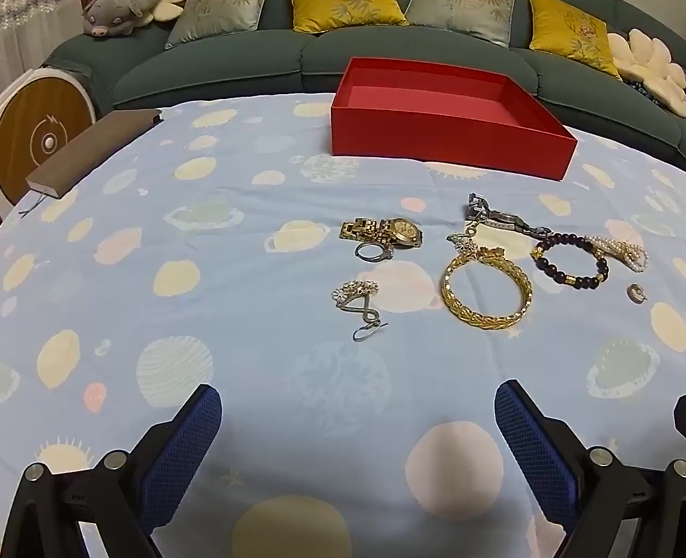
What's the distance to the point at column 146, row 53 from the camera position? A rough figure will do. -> 96 cm.
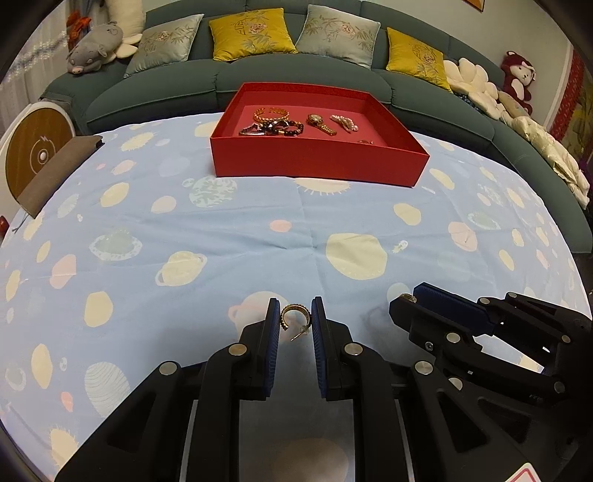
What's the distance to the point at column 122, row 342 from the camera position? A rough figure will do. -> 12 cm.
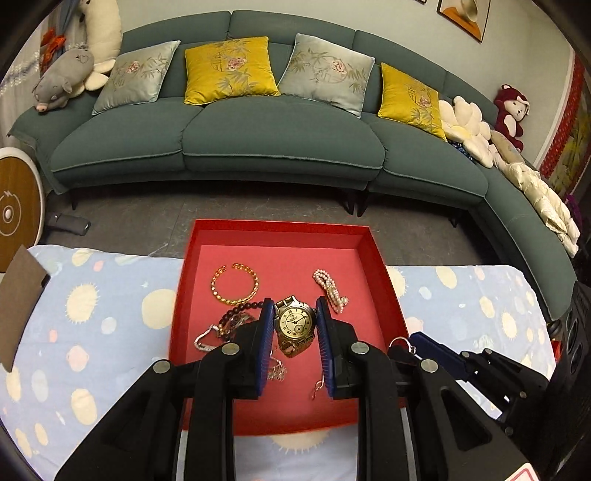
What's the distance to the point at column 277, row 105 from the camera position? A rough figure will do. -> 77 cm.
